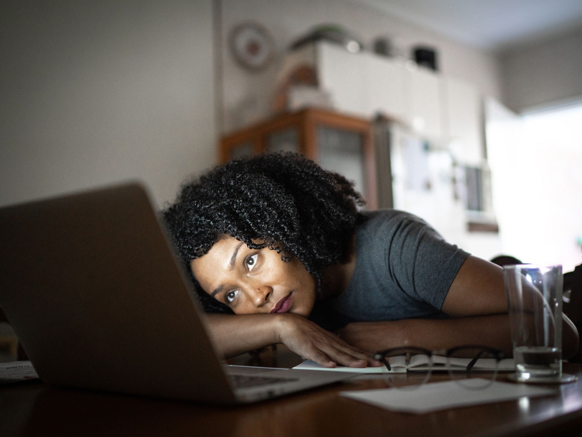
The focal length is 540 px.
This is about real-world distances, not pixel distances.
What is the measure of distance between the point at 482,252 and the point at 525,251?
1.13 metres

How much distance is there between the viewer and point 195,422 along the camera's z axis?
0.46 metres

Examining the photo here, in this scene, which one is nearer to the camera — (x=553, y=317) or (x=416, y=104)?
(x=553, y=317)

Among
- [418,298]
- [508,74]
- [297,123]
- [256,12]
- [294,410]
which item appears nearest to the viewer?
[294,410]

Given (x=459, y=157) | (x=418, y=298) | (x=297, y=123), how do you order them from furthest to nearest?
(x=459, y=157)
(x=297, y=123)
(x=418, y=298)

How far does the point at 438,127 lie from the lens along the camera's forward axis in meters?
3.99

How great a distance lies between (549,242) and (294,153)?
4298 millimetres

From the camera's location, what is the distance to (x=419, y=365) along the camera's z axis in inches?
26.7

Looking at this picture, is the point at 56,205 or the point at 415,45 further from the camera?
the point at 415,45

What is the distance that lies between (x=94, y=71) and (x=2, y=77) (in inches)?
16.8

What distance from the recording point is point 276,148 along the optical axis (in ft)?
9.37

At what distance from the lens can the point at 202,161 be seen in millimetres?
3064

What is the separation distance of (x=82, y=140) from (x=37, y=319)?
218cm

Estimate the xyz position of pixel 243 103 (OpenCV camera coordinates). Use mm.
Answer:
(-284, -695, 3238)

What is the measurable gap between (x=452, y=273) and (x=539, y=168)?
459 cm

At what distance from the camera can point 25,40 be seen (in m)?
2.51

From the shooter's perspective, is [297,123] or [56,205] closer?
[56,205]

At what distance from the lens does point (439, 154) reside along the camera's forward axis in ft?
11.3

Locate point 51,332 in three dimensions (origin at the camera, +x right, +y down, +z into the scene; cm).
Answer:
(-28, 13, 64)

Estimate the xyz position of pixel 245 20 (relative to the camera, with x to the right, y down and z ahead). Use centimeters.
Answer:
(-28, -122, 333)

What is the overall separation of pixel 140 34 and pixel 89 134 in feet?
2.08

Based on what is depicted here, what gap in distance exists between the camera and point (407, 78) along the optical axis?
147 inches

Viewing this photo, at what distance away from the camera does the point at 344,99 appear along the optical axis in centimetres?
325
